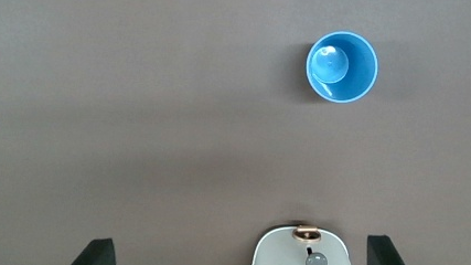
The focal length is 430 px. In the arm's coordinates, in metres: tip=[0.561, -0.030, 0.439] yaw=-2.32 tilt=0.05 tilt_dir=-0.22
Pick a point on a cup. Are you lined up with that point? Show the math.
Cup: at (341, 62)
Where the gripper would land: (267, 108)
Error right in the image ~ 0.102 m
Error up in the image ~ 0.065 m
Image right, in the arm's axes = (cos(yaw), sin(yaw)) = (cos(-2.32), sin(-2.32)) = (-0.681, -0.732)
Image up, in the arm's axes = (-sin(yaw), cos(yaw)) = (0.732, -0.681)
Move = error right * image right + error up * image up = 0.102 * (-0.681, -0.732) + 0.065 * (0.732, -0.681) = (-0.022, -0.119) m
Target = tip + move = (0.561, -0.030) + (-0.022, -0.119) = (0.539, -0.149) m
Distance to move = sqrt((-0.022)**2 + (-0.119)**2) = 0.121 m
Lined up (within 0.02 m)? 0.121 >= 0.02, so no
